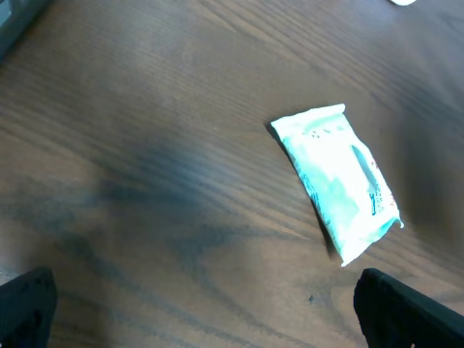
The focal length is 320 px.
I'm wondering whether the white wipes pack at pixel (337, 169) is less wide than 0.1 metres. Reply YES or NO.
YES.
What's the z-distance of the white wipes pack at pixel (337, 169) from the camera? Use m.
0.245 metres from the camera.
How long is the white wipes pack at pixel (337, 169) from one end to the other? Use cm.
It comes to about 11.9 centimetres.
